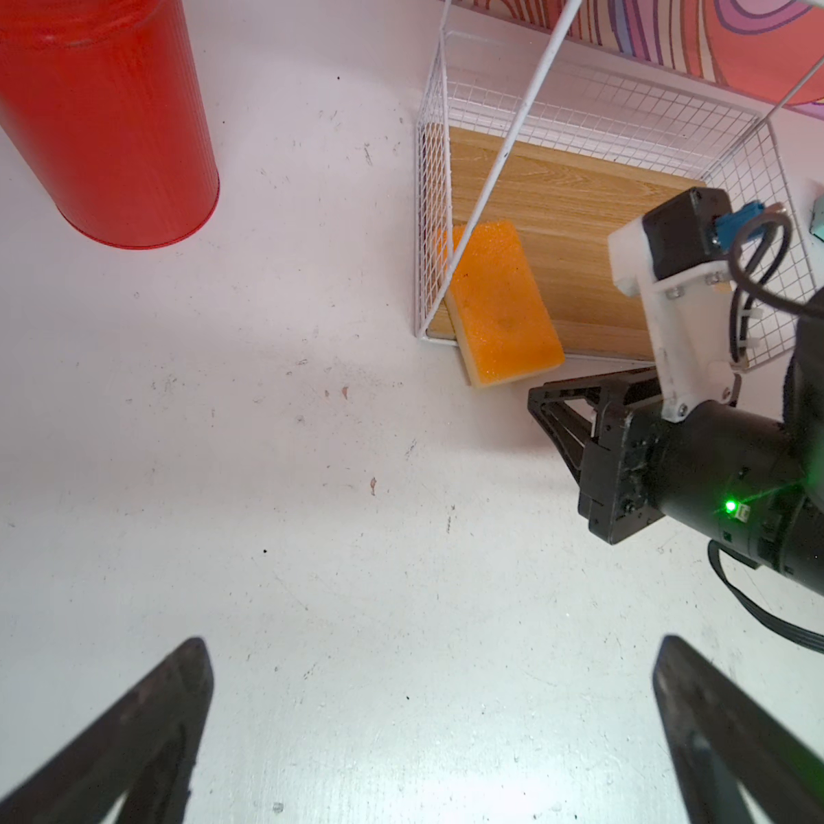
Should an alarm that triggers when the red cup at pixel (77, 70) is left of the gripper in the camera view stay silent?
No.
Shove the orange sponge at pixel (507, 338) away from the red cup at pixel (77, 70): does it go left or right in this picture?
Right.
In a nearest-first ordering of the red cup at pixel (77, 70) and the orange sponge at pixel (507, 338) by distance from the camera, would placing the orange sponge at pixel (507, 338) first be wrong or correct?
Wrong.
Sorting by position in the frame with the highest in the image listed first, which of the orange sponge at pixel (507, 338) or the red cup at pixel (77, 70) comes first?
The red cup.
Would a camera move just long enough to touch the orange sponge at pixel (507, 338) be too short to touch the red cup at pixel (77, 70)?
No.
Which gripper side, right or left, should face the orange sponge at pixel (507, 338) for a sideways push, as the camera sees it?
Right.
